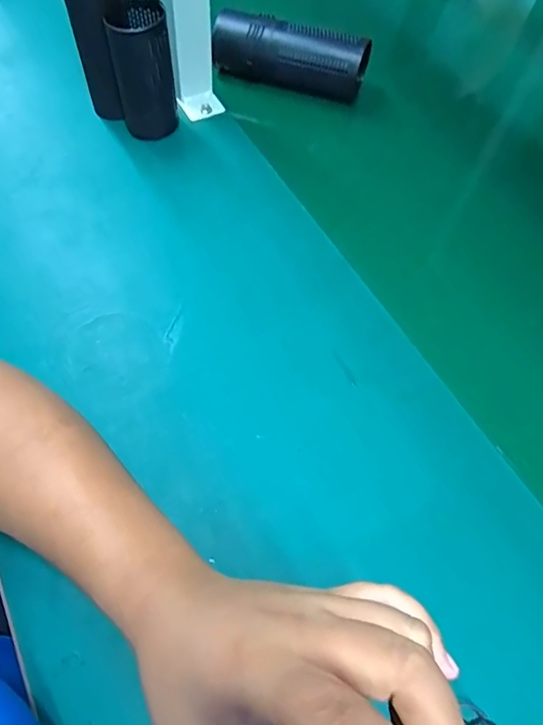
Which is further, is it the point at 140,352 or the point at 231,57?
the point at 231,57

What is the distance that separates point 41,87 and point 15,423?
47.2 centimetres

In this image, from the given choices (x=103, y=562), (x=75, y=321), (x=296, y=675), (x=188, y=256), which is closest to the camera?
(x=296, y=675)

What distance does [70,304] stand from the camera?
0.402 meters

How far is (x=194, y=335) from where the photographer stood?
39.2 cm

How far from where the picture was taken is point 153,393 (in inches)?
14.35

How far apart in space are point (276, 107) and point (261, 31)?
0.081 metres

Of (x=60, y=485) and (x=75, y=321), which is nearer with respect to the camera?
(x=60, y=485)

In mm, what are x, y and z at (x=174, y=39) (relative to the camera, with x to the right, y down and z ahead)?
(-98, -306, 485)

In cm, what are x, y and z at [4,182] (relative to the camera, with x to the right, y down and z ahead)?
(-26.8, -17.6, 46.8)

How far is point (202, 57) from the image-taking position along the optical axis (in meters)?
0.516

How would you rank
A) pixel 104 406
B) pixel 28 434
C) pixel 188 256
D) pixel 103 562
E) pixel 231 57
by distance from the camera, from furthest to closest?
pixel 231 57, pixel 188 256, pixel 104 406, pixel 28 434, pixel 103 562

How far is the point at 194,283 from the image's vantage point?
418mm

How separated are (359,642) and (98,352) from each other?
302 mm

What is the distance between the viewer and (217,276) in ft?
1.384

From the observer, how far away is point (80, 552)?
221 millimetres

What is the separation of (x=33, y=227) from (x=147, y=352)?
0.188m

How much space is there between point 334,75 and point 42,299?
37.8cm

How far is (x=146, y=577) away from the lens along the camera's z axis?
211 mm

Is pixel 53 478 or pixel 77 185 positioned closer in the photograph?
pixel 53 478

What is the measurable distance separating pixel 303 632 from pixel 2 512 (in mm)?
176

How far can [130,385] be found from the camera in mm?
368

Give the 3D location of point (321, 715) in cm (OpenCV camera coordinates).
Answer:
(1.3, 9.9, 13.0)
